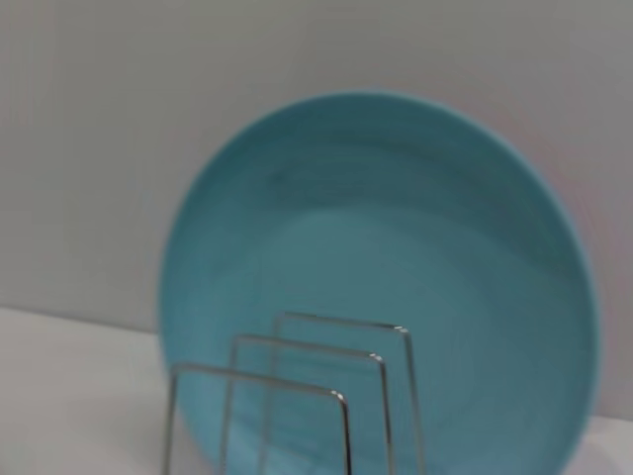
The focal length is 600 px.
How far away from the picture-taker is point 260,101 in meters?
0.542

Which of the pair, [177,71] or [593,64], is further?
[177,71]

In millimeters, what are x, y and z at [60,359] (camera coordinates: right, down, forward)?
(-266, 122, 613)

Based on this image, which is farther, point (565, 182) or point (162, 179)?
point (162, 179)

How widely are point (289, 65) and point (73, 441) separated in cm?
36.1

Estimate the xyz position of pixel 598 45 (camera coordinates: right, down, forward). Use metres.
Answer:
(0.189, -0.133, 0.416)

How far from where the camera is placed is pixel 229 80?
21.79 inches

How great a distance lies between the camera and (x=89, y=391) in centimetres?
56.0

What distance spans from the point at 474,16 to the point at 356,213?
0.171m

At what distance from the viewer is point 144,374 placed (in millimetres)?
586

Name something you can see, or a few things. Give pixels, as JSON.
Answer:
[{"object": "turquoise plate", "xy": [381, 288]}]

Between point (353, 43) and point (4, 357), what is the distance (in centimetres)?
46.1

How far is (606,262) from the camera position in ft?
1.436

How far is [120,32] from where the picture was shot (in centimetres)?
59.0

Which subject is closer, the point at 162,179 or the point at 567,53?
the point at 567,53

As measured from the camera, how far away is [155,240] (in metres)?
0.625

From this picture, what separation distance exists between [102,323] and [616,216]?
20.93 inches

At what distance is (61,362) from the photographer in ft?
1.990
